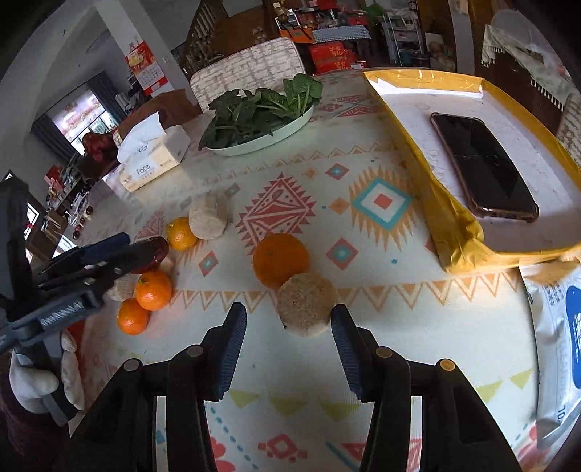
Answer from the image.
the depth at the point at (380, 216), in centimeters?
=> 15.7 cm
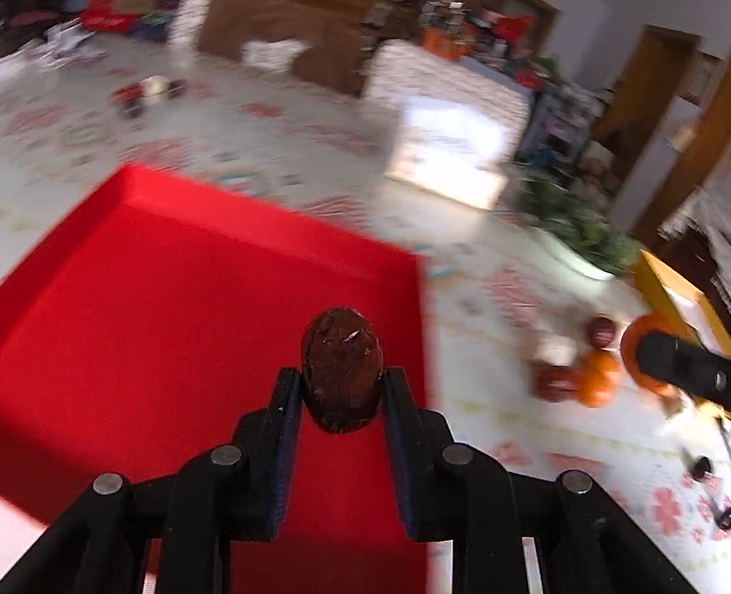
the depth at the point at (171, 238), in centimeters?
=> 25.0 cm
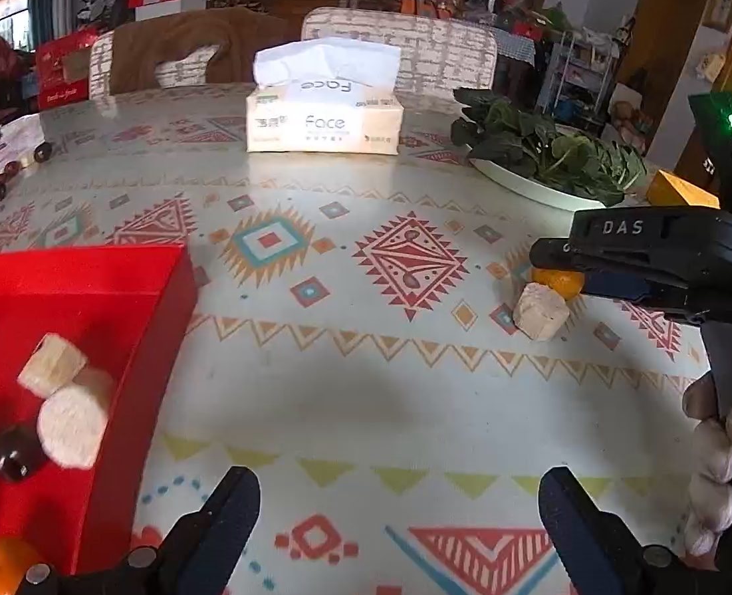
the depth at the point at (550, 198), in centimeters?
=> 33.5 cm
